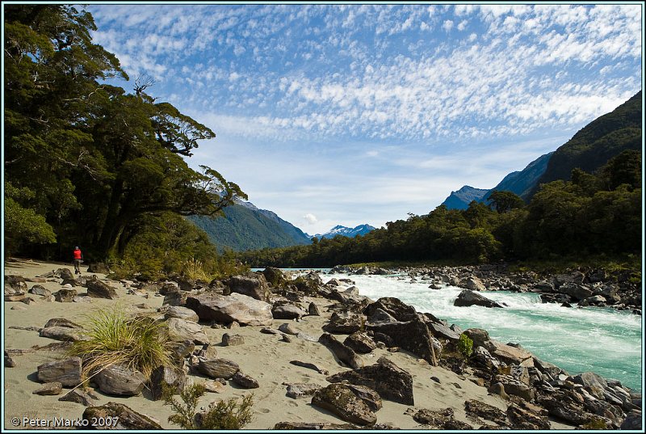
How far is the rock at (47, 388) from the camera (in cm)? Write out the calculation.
Edge pixels: (33, 390), (62, 390)
Real size ≈ 32.5 cm
Size in pixels = 62 - 33 = 29 px
Focal length ≈ 340 px
Distance = focal length · real size / size in pixels = 340 · 32.5 / 29 = 381.0 cm
